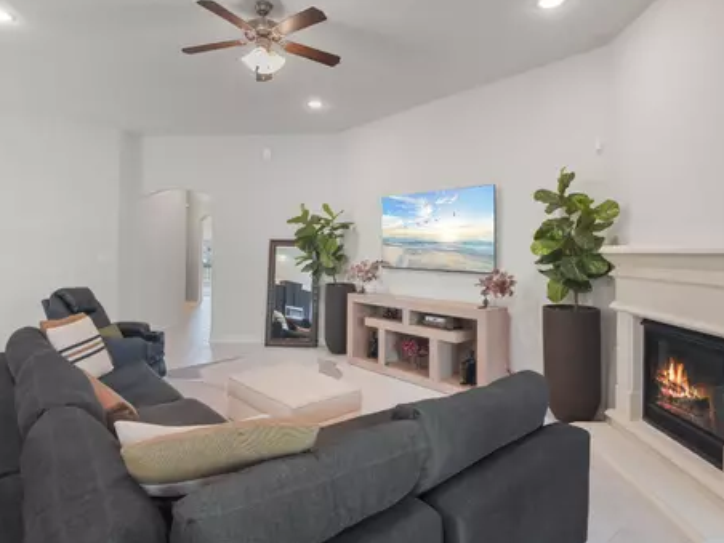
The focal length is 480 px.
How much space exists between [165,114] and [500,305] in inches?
165

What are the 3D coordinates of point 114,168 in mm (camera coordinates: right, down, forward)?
(-3106, -1288, 5910)

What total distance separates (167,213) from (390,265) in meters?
4.42

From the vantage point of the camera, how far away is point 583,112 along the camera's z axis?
382cm

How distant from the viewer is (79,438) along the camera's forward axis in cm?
125

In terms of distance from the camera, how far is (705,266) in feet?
8.22

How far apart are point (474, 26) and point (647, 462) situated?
292 cm

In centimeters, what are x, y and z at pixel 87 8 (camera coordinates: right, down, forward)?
(-175, -167, 296)

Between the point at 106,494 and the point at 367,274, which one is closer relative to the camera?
the point at 106,494

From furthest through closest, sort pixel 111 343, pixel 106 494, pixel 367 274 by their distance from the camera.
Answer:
1. pixel 367 274
2. pixel 111 343
3. pixel 106 494

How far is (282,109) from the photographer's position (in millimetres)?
5286

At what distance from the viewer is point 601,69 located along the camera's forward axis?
3662mm

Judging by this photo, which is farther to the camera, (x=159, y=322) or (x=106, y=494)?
(x=159, y=322)

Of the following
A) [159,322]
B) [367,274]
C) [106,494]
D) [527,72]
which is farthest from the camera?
[159,322]

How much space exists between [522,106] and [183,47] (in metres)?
2.86

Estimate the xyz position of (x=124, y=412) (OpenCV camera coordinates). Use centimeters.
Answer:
(-99, 58, 199)

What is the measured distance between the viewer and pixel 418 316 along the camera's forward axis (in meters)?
4.90

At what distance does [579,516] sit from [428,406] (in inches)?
33.8

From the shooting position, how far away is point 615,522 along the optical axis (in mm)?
2375

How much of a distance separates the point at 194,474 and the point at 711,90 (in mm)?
2999

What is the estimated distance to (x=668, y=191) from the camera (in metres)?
2.97

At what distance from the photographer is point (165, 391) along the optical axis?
296 cm

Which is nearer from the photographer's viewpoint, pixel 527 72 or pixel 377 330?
pixel 527 72
